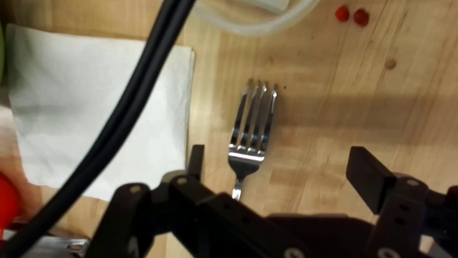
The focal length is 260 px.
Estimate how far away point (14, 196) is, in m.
0.263
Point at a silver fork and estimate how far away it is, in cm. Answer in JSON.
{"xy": [250, 140], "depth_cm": 19.0}
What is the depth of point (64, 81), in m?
0.214
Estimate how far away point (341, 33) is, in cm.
16.5
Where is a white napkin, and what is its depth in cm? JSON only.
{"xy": [70, 70], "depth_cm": 20.9}
